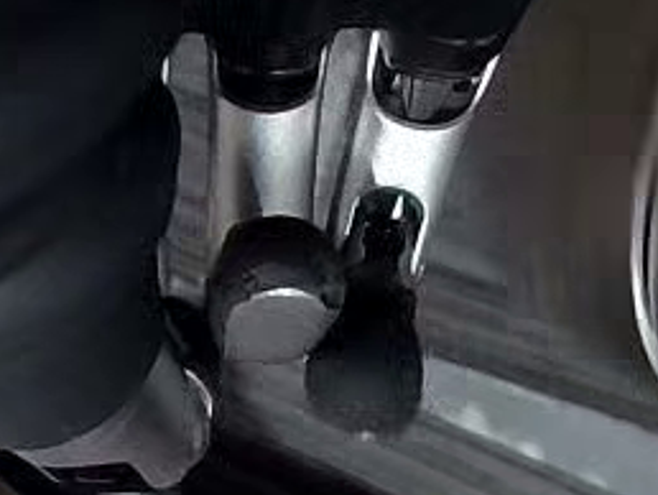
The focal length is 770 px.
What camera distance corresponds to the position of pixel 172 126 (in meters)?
0.08

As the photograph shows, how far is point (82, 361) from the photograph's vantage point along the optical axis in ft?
0.24

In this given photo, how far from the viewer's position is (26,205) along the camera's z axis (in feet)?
0.20

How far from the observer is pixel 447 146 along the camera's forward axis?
136 millimetres

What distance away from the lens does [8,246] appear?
6.1 centimetres

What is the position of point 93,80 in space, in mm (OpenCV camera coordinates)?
(-18, -13, 60)

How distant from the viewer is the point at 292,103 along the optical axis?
12.3 cm

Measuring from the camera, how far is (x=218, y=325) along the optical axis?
111 mm

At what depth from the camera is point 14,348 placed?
66 mm

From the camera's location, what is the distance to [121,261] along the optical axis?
71mm

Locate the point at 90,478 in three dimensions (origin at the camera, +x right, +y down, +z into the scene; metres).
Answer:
(-0.030, 0.030, 0.094)
